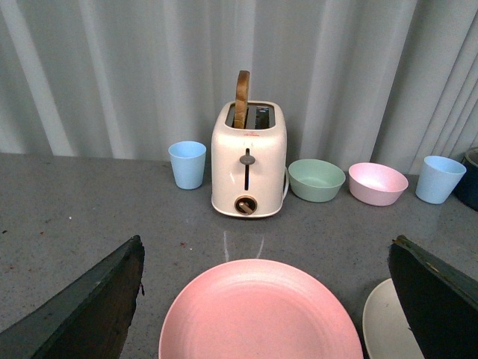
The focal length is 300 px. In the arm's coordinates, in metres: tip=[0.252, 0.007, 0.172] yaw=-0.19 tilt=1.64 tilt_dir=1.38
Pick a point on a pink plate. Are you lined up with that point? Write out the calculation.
Pink plate: at (258, 315)
Going straight down, the gripper lands: below the image
Error right in the image ≈ 0.024 m
Error up in the image ≈ 0.196 m
Image right, in the arm's axes = (cos(yaw), sin(yaw)) = (cos(-0.19), sin(-0.19)) = (0.982, -0.189)
Image up, in the arm's axes = (-sin(yaw), cos(yaw)) = (0.189, 0.982)
Move = error right · image right + error up · image up = 0.024 · (0.982, -0.189) + 0.196 · (0.189, 0.982) = (0.061, 0.188) m
Goal = tip + move = (0.252, 0.007) + (0.061, 0.188) = (0.313, 0.195) m
Length of the move = √(0.061² + 0.188²) = 0.198 m
Lined up (within 0.02 m)? 0.198 ≥ 0.02, so no
